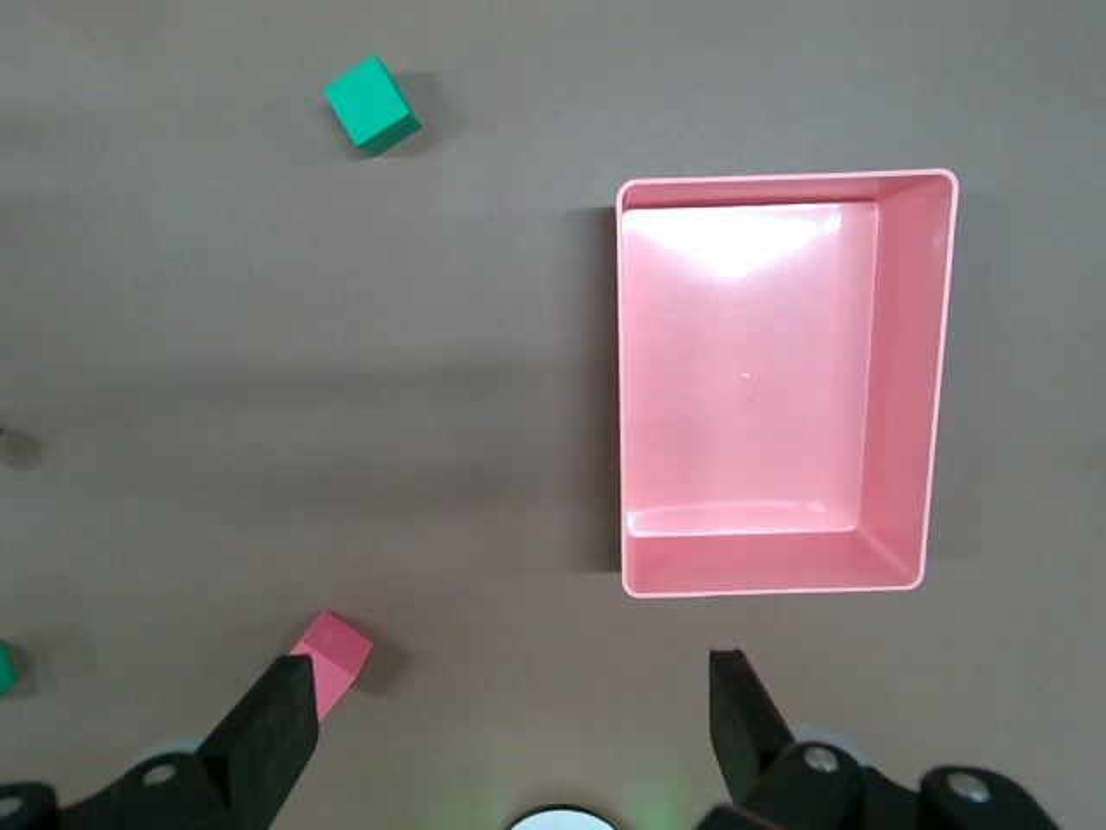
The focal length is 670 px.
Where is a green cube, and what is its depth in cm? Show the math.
Pixel: (367, 99)
Edges: (343, 125), (400, 90)
Size in pixels = √((400 − 343)² + (125 − 90)²) = 67 px
Physical size ≈ 5.1 cm
Depth = focal length × physical size / size in pixels = 670 × 5.1 / 67 = 51.0 cm
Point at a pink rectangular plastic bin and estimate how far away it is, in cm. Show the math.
Pixel: (785, 298)
Edges: (786, 177), (792, 590)
Size in pixels = √((792 − 786)² + (590 − 177)²) = 413 px
Physical size ≈ 32.7 cm
Depth = focal length × physical size / size in pixels = 670 × 32.7 / 413 = 53.0 cm
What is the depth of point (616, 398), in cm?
60.3
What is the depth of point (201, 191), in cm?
57.0
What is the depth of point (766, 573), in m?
0.566
